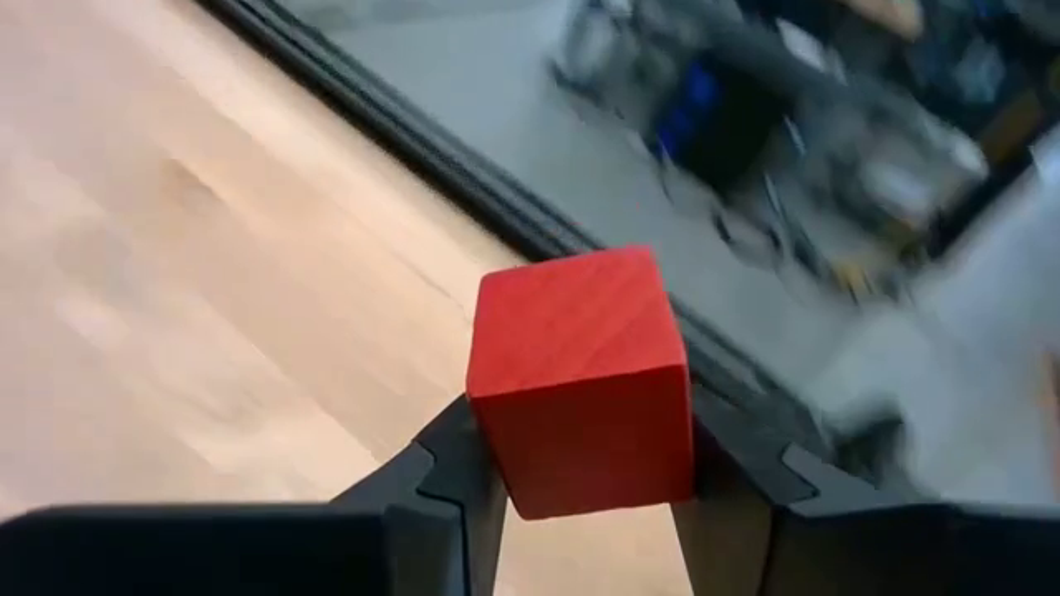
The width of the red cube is 0.03 metres.
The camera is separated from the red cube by 0.07 metres.
